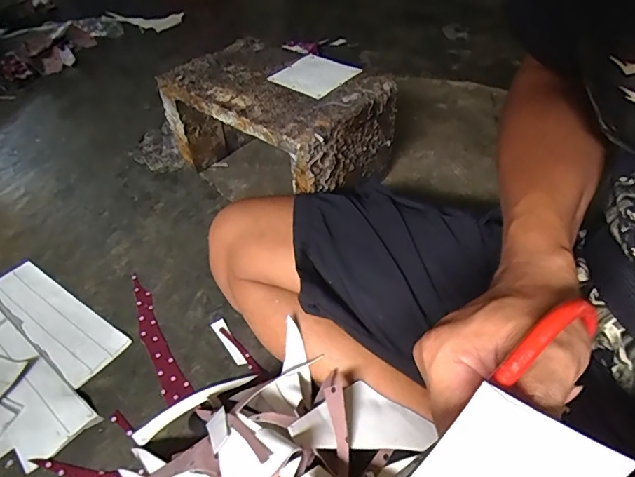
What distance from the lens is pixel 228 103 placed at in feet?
2.094

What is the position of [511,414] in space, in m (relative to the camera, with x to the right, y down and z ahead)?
(0.076, 0.069, 0.179)

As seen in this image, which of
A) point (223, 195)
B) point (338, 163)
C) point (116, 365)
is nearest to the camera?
point (116, 365)

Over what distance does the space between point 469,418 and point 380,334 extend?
0.803 ft

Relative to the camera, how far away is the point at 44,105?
1.034 m

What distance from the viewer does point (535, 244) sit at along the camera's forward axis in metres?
0.278

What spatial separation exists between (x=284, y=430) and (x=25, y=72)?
45.84 inches

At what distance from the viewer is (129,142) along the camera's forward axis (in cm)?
94.6

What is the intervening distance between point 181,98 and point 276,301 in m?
0.381

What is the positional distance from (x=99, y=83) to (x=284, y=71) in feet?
2.106

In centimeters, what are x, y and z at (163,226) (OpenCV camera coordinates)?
(-23.9, -1.8, 71.3)

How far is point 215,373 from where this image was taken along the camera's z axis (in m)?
0.534

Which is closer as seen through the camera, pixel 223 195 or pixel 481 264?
pixel 481 264

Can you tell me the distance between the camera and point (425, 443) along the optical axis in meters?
0.381

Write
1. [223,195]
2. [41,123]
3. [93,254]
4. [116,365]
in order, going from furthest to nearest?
[41,123], [223,195], [93,254], [116,365]

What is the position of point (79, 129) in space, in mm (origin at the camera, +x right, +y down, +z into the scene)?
(-496, -227, 955)

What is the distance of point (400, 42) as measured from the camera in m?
1.191

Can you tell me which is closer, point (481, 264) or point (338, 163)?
point (481, 264)

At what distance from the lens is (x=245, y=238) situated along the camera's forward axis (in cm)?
48.8

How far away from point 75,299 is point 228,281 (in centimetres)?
25.4

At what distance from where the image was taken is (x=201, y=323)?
1.922 feet

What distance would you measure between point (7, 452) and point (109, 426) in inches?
4.06

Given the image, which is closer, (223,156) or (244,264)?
(244,264)
